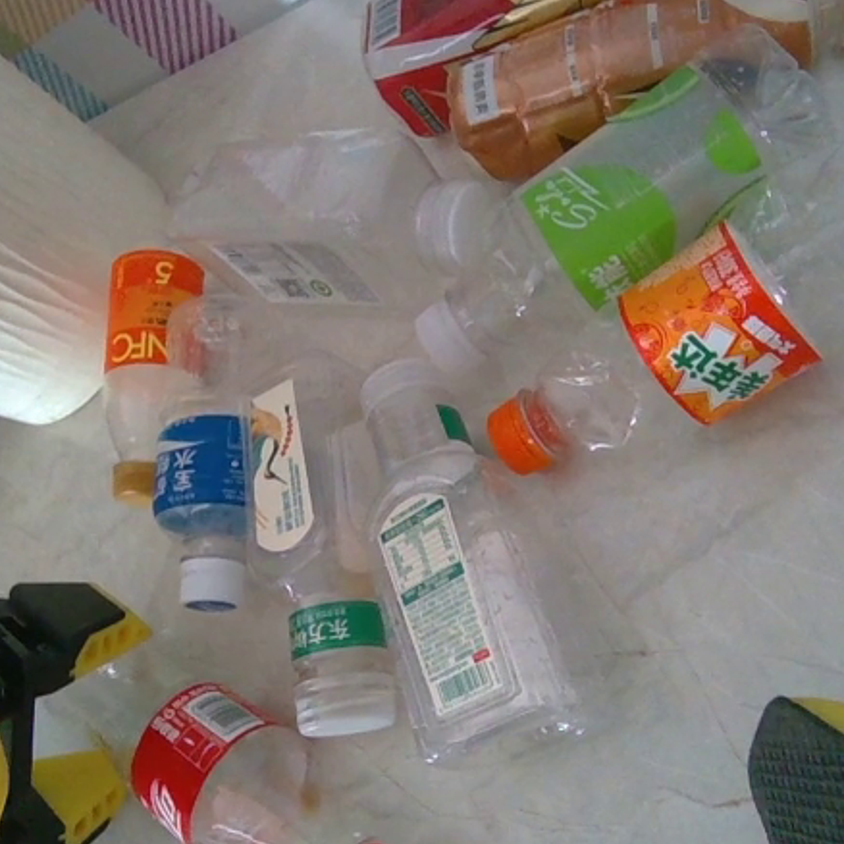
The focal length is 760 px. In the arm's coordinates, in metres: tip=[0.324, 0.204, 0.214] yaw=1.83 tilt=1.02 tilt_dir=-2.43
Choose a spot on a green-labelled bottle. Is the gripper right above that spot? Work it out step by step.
Green-labelled bottle: pixel (625, 205)
Spot straight below the gripper: (737, 768)
Error right in the image ≈ 0.011 m (as if seen from straight overhead; perspective puts the point's pixel left of the landing spot)
Error up in the image ≈ 0.181 m
Image right, in the arm's axes = (cos(yaw), sin(yaw)) = (cos(1.83), sin(1.83)) = (-0.256, 0.967)
Image up, in the arm's axes = (-sin(yaw), cos(yaw)) = (-0.967, -0.256)
Move = error right × image right + error up × image up = 0.011 × (-0.256, 0.967) + 0.181 × (-0.967, -0.256) = (-0.178, -0.036) m
New position = tip + move = (0.324, 0.204) + (-0.178, -0.036) = (0.146, 0.168) m
Length of the move = √((-0.178)² + (-0.036)²) = 0.182 m
Lined up (within 0.02 m)? 0.182 ≥ 0.02, so no
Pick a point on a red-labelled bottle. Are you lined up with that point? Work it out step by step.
Red-labelled bottle: pixel (212, 773)
Spot straight below the gripper: (737, 768)
Error right in the image ≈ -0.182 m
Error up in the image ≈ 0.001 m
Image right, in the arm's axes = (cos(yaw), sin(yaw)) = (cos(1.83), sin(1.83)) = (-0.256, 0.967)
Image up, in the arm's axes = (-sin(yaw), cos(yaw)) = (-0.967, -0.256)
Move = error right × image right + error up × image up = -0.182 × (-0.256, 0.967) + 0.001 × (-0.967, -0.256) = (0.046, -0.176) m
New position = tip + move = (0.324, 0.204) + (0.046, -0.176) = (0.370, 0.028) m
Length of the move = √(0.046² + (-0.176)²) = 0.182 m
Lined up (within 0.02 m)? 0.182 ≥ 0.02, so no
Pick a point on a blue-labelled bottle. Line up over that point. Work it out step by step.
Blue-labelled bottle: pixel (205, 474)
Spot straight below the gripper: (737, 768)
Error right in the image ≈ -0.198 m
Error up in the image ≈ 0.132 m
Image right, in the arm's axes = (cos(yaw), sin(yaw)) = (cos(1.83), sin(1.83)) = (-0.256, 0.967)
Image up, in the arm's axes = (-sin(yaw), cos(yaw)) = (-0.967, -0.256)
Move = error right × image right + error up × image up = -0.198 × (-0.256, 0.967) + 0.132 × (-0.967, -0.256) = (-0.077, -0.225) m
New position = tip + move = (0.324, 0.204) + (-0.077, -0.225) = (0.247, -0.021) m
Length of the move = √((-0.077)² + (-0.225)²) = 0.238 m
Lined up already (within 0.02 m)? 0.238 ≥ 0.02, so no
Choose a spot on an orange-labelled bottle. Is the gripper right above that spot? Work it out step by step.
Orange-labelled bottle: pixel (153, 318)
Spot straight below the gripper: (737, 768)
Error right in the image ≈ -0.257 m
Error up in the image ≈ 0.246 m
Image right, in the arm's axes = (cos(yaw), sin(yaw)) = (cos(1.83), sin(1.83)) = (-0.256, 0.967)
Image up, in the arm's axes = (-sin(yaw), cos(yaw)) = (-0.967, -0.256)
Move = error right × image right + error up × image up = -0.257 × (-0.256, 0.967) + 0.246 × (-0.967, -0.256) = (-0.172, -0.311) m
New position = tip + move = (0.324, 0.204) + (-0.172, -0.311) = (0.152, -0.107) m
Length of the move = √((-0.172)² + (-0.311)²) = 0.355 m
Lined up (within 0.02 m)? 0.355 ≥ 0.02, so no
